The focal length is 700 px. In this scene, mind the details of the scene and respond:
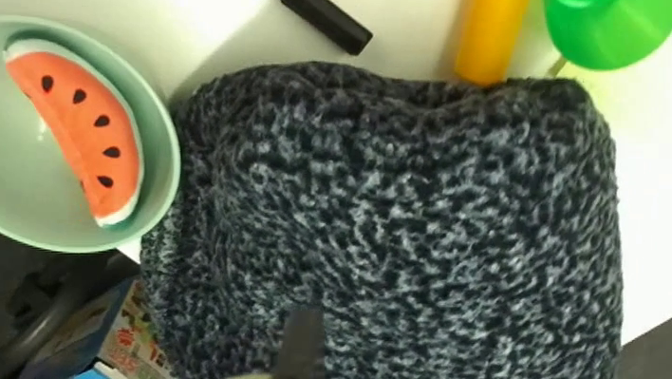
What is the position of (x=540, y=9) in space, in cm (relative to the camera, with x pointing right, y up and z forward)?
(13.9, 12.2, 47.6)

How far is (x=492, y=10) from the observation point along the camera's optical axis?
0.451 meters

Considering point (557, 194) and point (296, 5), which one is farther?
point (296, 5)

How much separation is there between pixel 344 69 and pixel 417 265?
120 mm

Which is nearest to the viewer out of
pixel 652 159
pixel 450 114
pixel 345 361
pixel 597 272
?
pixel 450 114

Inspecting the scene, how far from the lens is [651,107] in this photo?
1.685 ft

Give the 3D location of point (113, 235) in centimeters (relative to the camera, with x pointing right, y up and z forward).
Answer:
(-15.5, -3.3, 49.4)

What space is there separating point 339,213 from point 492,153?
0.276 feet

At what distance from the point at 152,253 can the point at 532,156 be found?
1.112 feet

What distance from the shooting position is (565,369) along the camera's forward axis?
437mm

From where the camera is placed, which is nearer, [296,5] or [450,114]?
[450,114]

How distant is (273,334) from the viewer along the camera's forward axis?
488 millimetres

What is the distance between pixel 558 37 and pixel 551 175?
3.96 inches

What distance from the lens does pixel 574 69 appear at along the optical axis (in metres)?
0.499

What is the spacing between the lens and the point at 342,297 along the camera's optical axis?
1.341 feet

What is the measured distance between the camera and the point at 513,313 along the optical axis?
0.395 meters

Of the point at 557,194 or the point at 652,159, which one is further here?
the point at 652,159

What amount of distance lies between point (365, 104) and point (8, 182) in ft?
0.926

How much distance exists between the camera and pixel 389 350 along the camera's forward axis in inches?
16.89

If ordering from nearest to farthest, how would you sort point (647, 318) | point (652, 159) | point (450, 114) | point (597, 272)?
point (450, 114), point (597, 272), point (652, 159), point (647, 318)

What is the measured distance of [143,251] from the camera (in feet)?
1.906

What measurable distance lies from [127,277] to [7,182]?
1.850ft

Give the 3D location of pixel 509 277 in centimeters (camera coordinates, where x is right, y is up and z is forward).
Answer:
(9.6, -4.9, 37.8)
